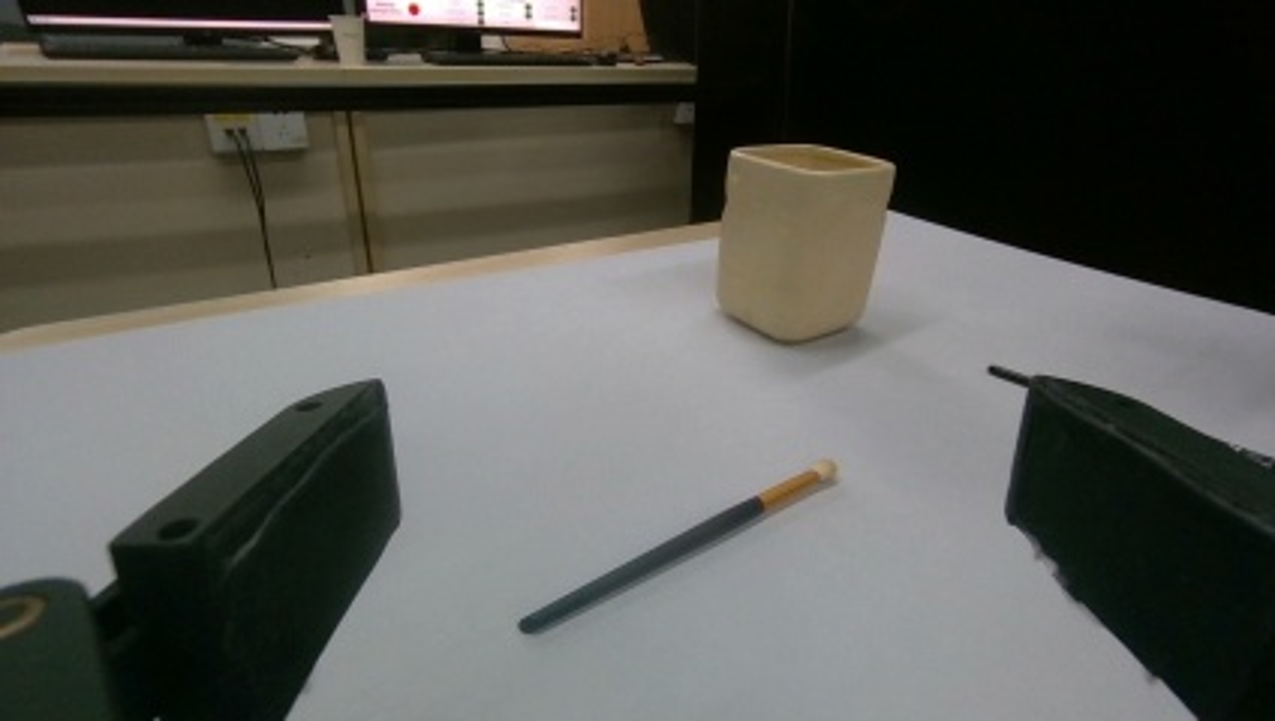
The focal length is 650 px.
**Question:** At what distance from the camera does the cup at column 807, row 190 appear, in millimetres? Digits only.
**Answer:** 371

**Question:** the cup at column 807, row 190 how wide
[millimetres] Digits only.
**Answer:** 99

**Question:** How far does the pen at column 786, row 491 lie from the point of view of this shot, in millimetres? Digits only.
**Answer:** 276

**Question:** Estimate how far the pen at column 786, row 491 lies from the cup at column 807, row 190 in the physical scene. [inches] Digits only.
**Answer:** 7.2

